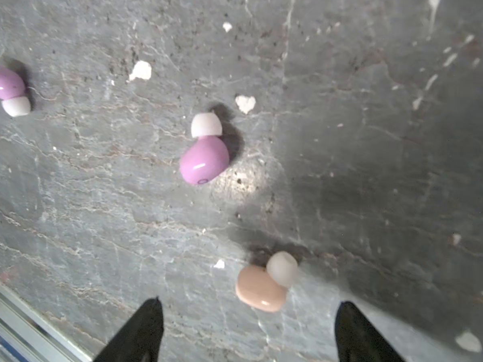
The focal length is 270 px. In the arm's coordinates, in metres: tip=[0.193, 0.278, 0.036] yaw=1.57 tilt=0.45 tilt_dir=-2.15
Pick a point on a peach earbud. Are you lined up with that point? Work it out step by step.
Peach earbud: at (259, 292)
Where the gripper would land: (272, 279)
Offset right in the image ≈ -0.005 m
Offset up in the image ≈ -0.005 m
Image right, in the arm's axes = (cos(yaw), sin(yaw)) = (cos(1.57), sin(1.57)) = (0.001, 1.000)
Image up, in the arm's axes = (-sin(yaw), cos(yaw)) = (-1.000, 0.001)
Move = offset right × image right + offset up × image up = -0.005 × (0.001, 1.000) + (-0.005) × (-1.000, 0.001) = (0.005, -0.005) m
Target = tip + move = (0.193, 0.278) + (0.005, -0.005) = (0.198, 0.273) m
Distance to move = √(0.005² + (-0.005)²) = 0.007 m
Lined up (within 0.02 m)? 0.007 < 0.02, so yes
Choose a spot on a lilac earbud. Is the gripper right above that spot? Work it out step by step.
Lilac earbud: at (204, 159)
Where the gripper would land: (272, 279)
Offset right in the image ≈ -0.025 m
Offset up in the image ≈ 0.047 m
Image right, in the arm's axes = (cos(yaw), sin(yaw)) = (cos(1.57), sin(1.57)) = (0.001, 1.000)
Image up, in the arm's axes = (-sin(yaw), cos(yaw)) = (-1.000, 0.001)
Move = offset right × image right + offset up × image up = -0.025 × (0.001, 1.000) + 0.047 × (-1.000, 0.001) = (-0.047, -0.025) m
Target = tip + move = (0.193, 0.278) + (-0.047, -0.025) = (0.146, 0.253) m
Distance to move = √((-0.047)² + (-0.025)²) = 0.053 m
Lined up (within 0.02 m)? 0.053 ≥ 0.02, so no
